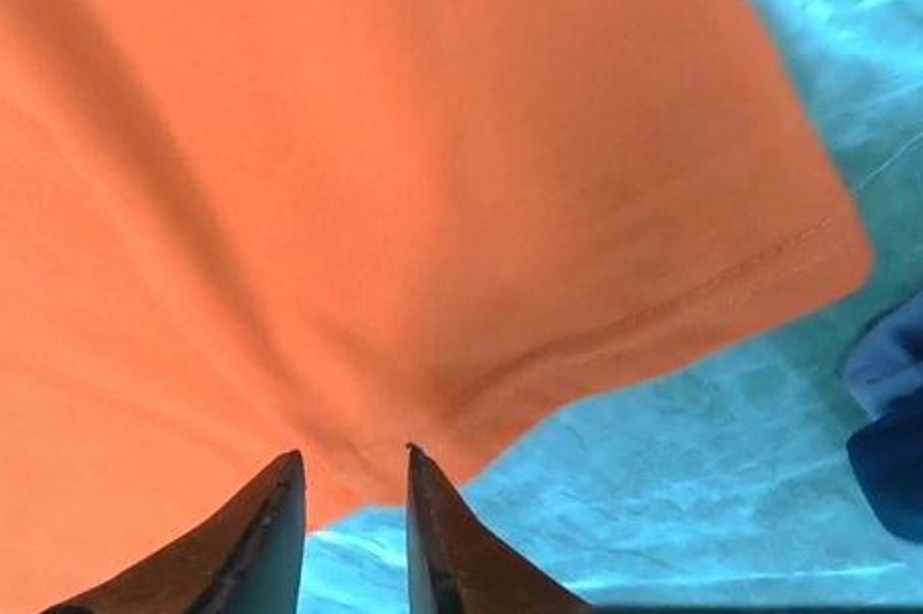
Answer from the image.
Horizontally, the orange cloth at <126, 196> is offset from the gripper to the left.
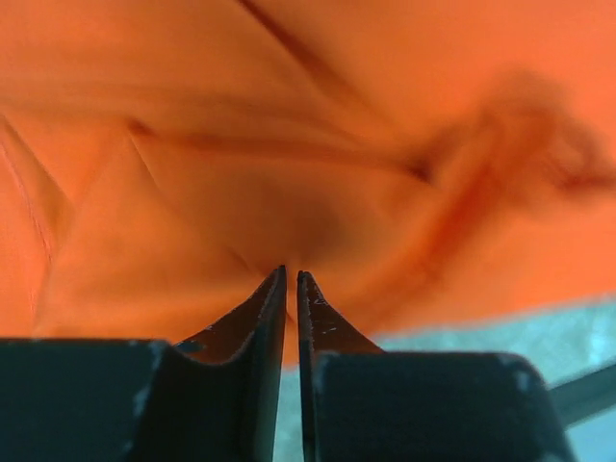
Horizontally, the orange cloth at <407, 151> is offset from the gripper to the right.
